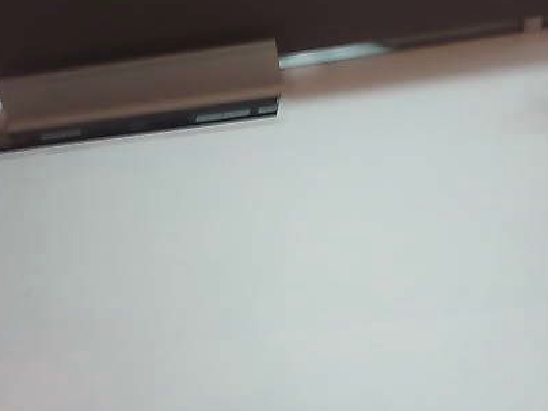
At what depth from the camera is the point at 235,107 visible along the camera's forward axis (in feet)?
2.490

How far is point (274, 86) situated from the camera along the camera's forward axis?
31.07 inches

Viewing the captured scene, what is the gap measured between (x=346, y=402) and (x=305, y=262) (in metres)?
0.141

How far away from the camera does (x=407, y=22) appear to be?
762mm

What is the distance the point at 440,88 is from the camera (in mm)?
685

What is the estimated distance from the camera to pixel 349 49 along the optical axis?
2.749 feet

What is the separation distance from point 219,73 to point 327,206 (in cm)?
32.3

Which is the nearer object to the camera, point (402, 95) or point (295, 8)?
point (402, 95)

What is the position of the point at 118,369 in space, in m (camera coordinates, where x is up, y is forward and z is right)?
(-0.113, 0.434, -0.106)

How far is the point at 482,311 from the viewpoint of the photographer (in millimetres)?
400

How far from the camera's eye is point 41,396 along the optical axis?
43.0cm

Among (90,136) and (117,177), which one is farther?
(90,136)

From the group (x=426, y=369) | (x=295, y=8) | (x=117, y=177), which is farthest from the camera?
(x=295, y=8)

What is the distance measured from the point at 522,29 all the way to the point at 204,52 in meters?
0.406

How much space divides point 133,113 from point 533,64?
0.492 meters

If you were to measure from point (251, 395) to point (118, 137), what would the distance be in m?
0.450

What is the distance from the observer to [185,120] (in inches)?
30.00

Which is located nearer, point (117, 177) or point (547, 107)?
point (547, 107)

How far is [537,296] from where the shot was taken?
0.399 meters

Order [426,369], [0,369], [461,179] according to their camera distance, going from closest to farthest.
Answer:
1. [426,369]
2. [0,369]
3. [461,179]

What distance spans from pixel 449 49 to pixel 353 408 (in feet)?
1.795

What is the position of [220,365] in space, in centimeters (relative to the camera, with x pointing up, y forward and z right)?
(-10.7, 41.5, -3.5)

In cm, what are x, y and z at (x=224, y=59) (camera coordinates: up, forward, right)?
(18.2, 78.3, -6.1)
